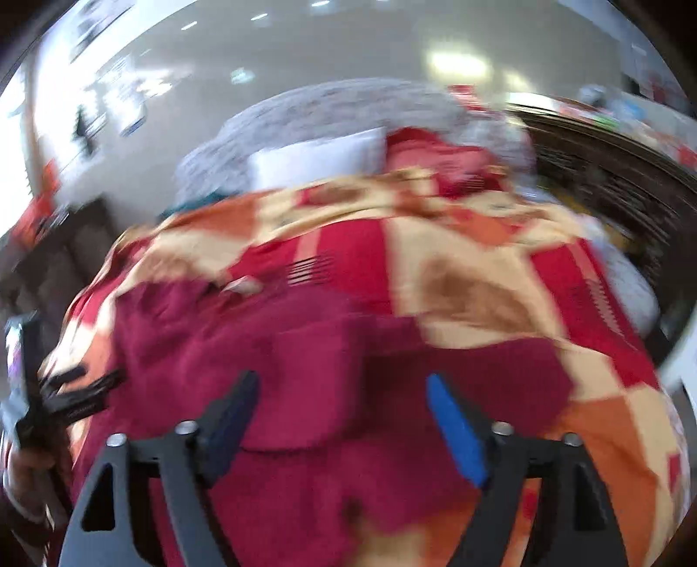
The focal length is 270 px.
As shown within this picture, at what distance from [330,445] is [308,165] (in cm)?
72.6

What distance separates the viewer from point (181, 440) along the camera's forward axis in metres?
0.06

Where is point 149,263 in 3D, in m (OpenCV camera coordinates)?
(-0.366, -0.071, 0.405)

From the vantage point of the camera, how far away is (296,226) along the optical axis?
1.451 ft

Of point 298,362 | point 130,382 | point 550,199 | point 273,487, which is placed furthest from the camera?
point 550,199

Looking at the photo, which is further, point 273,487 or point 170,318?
point 170,318

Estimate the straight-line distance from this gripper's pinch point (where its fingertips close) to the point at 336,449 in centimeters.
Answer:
7.3

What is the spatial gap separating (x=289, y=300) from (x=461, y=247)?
0.837ft

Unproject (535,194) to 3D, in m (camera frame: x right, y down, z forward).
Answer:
(0.615, -0.339, 0.645)

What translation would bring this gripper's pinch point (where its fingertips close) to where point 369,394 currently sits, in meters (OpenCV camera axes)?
(0.018, 0.032, 0.057)

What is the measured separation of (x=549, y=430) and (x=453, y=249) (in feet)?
0.90

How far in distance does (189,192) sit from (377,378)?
1.02 meters

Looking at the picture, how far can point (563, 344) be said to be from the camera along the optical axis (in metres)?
0.23

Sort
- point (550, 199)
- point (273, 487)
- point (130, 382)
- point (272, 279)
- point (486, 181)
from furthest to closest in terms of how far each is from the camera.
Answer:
point (550, 199), point (486, 181), point (272, 279), point (130, 382), point (273, 487)

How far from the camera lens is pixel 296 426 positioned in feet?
0.57

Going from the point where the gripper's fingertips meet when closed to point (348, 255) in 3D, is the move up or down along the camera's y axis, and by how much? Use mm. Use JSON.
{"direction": "up", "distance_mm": 95}

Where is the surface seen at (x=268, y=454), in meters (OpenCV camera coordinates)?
(-0.057, 0.116, 0.172)

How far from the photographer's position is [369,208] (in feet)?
1.40

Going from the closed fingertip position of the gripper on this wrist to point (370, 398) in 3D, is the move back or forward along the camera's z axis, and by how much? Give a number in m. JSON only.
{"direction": "forward", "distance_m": 0.055}

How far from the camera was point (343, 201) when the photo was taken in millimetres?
456

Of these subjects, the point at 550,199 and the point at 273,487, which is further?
the point at 550,199

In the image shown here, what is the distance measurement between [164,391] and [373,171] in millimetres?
729

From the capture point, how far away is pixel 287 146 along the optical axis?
0.76 meters

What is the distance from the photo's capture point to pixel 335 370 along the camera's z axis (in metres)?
0.19

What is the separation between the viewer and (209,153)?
2.651 ft

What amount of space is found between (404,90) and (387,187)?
0.52 metres
